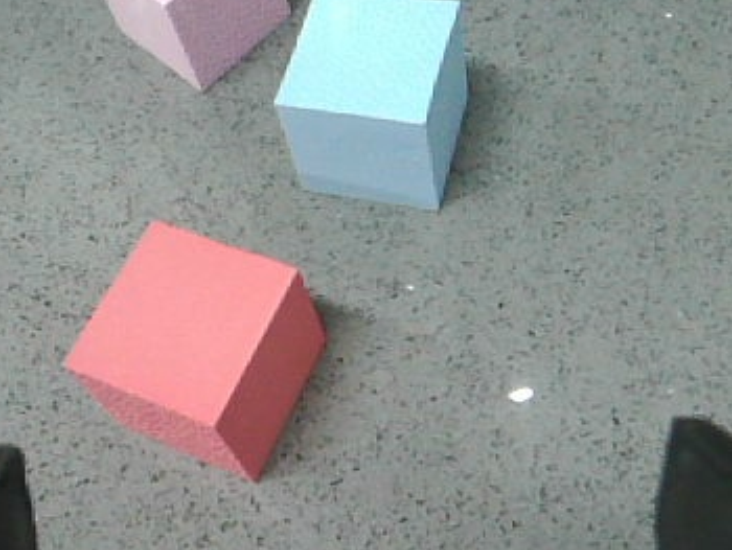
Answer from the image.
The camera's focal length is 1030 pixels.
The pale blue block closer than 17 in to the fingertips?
yep

